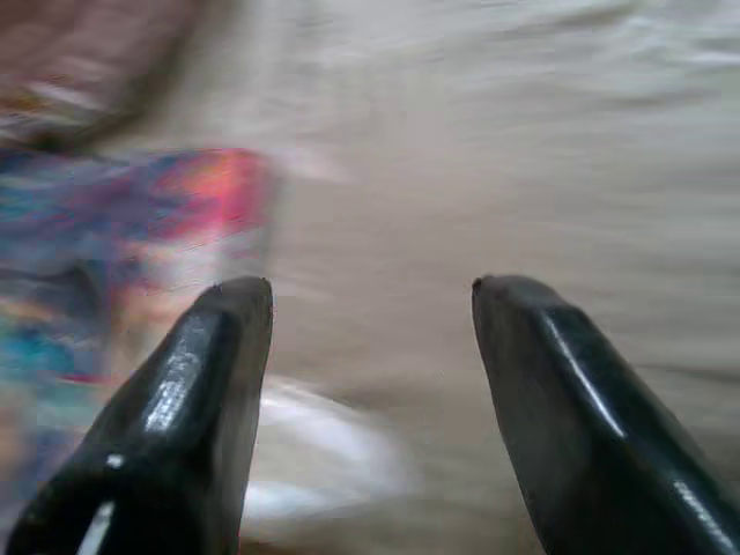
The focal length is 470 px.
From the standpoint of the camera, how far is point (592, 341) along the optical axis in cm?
6.6

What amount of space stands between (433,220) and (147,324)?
0.173 m

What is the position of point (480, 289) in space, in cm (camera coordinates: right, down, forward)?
(2.4, 0.3, 10.2)

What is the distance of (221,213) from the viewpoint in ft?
0.918

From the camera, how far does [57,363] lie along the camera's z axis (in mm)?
223

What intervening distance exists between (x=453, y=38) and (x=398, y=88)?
0.296 ft

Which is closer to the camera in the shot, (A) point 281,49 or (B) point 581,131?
(B) point 581,131

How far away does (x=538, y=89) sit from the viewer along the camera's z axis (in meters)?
0.366

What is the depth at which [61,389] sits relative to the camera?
0.710ft

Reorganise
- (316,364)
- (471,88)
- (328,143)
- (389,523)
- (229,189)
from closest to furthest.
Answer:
(389,523) → (316,364) → (229,189) → (328,143) → (471,88)

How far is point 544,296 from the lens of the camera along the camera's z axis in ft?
0.262

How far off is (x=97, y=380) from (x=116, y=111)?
191 mm

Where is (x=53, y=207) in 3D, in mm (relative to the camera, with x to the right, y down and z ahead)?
(-191, -41, 277)

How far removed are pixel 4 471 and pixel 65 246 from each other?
120 millimetres

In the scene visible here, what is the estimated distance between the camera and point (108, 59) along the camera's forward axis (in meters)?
0.318

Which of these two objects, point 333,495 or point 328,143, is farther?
point 328,143

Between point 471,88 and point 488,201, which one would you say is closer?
point 488,201

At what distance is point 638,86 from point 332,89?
0.811ft

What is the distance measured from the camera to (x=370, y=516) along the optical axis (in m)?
0.198

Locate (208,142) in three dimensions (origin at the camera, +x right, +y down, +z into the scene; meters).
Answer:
(-0.115, -0.094, 0.329)

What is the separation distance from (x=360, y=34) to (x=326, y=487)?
371 millimetres

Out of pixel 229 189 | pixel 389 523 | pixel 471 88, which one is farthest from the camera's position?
pixel 471 88

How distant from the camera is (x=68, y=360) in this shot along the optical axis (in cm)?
22.4
